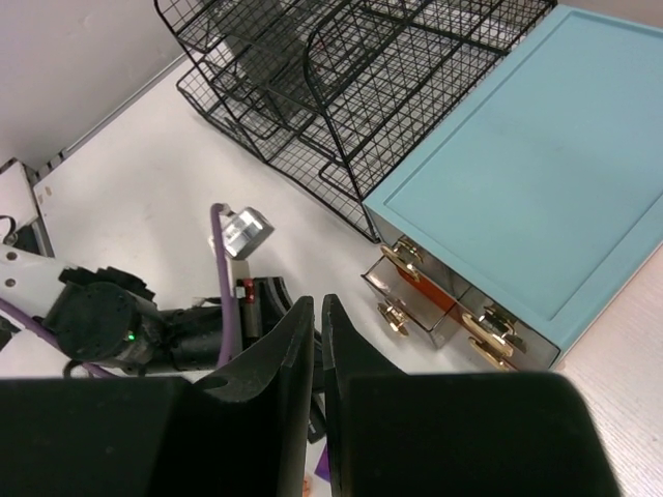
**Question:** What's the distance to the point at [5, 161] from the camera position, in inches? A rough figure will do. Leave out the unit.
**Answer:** 32

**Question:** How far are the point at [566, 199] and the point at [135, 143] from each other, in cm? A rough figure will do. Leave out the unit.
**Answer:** 68

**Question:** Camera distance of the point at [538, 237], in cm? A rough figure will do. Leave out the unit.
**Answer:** 25

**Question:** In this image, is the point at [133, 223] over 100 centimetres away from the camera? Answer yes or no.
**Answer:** No

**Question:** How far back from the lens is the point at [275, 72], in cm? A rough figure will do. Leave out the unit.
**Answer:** 55

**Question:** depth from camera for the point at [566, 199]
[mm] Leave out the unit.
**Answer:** 256

